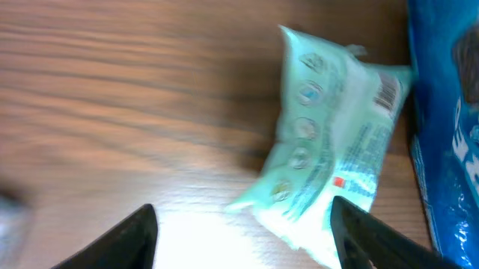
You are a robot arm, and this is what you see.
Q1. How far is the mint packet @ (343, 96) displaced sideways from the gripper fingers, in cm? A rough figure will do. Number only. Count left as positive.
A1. -6

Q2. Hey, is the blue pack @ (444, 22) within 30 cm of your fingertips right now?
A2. yes

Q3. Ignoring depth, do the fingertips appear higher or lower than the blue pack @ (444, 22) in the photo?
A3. lower

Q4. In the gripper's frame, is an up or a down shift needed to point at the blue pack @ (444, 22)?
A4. up

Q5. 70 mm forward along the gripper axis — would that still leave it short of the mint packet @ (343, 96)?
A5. no

